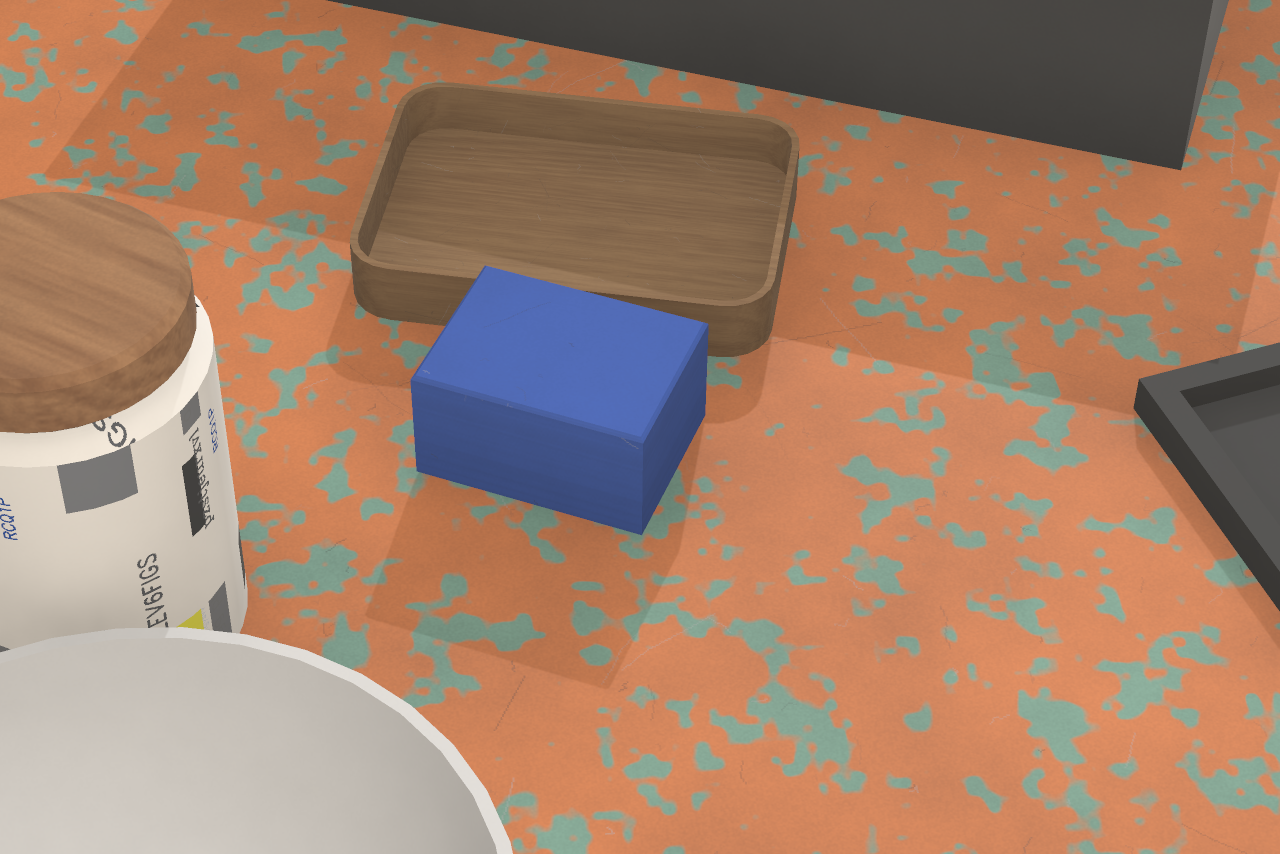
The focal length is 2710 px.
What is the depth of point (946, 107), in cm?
76.6
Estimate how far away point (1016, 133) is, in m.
0.764
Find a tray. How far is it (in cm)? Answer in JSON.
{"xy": [579, 206], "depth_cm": 73.7}
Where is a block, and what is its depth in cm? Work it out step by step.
Position in the image: (560, 398)
Edge pixels: (424, 358), (694, 435)
Span in pixels = √((694 - 424)² + (435 - 358)²) = 281 px
True span ≈ 7.0 cm
Distance = focal length · true span / span in pixels = 2710 · 7.0 / 281 = 67.5 cm
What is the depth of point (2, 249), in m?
0.564
